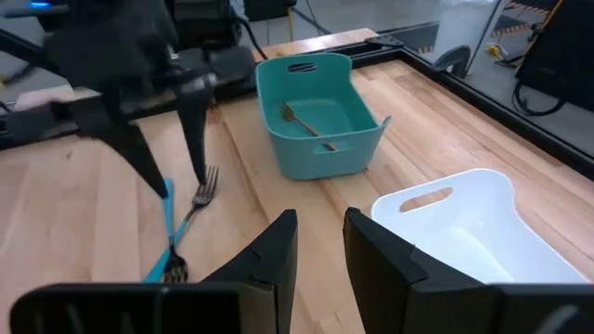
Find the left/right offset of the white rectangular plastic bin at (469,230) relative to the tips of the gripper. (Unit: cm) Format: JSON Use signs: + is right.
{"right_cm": 17.2}
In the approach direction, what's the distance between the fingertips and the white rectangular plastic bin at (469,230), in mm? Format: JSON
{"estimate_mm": 175}
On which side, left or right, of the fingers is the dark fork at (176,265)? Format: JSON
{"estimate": "left"}
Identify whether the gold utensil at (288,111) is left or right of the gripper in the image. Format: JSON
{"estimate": "left"}
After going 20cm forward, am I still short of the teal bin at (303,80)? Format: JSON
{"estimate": true}
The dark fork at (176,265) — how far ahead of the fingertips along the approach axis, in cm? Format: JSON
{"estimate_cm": 15.0}
